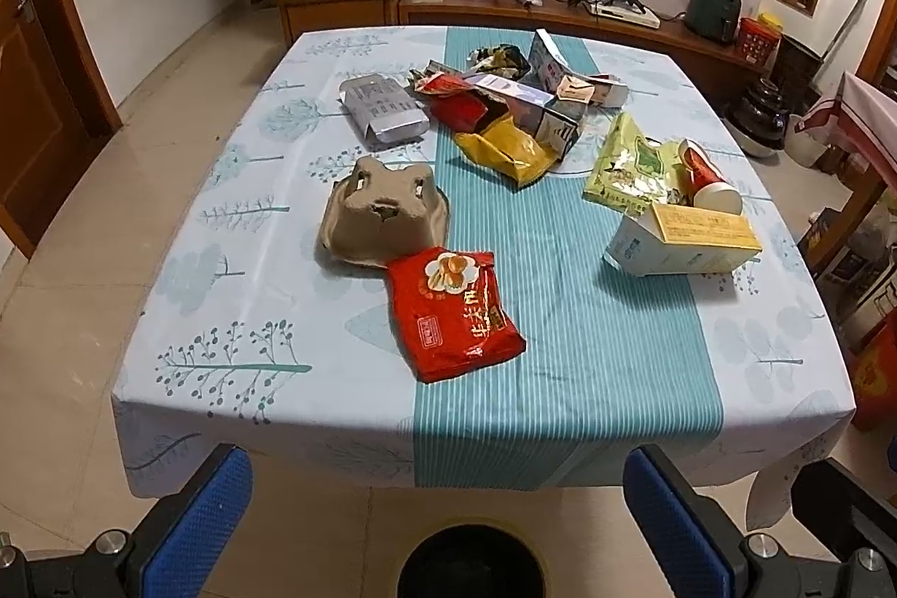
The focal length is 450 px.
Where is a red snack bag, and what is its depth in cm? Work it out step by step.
Location: (453, 314)
Opposite edges: (397, 328), (499, 293)
Size in the image = sqrt((499 - 397)^2 + (328 - 293)^2) = 108 px
Real size ≈ 7.6 cm
Depth = focal length * real size / size in the image = 450 * 7.6 / 108 = 31.7 cm
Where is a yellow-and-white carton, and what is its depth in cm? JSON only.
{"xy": [683, 245], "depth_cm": 30.7}
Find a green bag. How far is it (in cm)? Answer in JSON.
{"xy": [628, 166], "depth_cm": 39.7}
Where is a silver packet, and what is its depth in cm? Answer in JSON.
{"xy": [384, 111], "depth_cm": 44.3}
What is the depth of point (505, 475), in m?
0.346
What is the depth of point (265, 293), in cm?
34.0
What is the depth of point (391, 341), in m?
0.317
